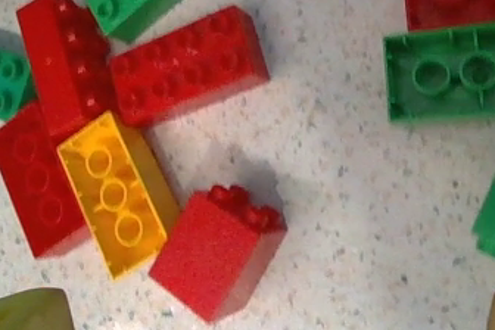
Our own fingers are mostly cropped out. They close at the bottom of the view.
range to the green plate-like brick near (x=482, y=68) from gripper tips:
13.8 centimeters
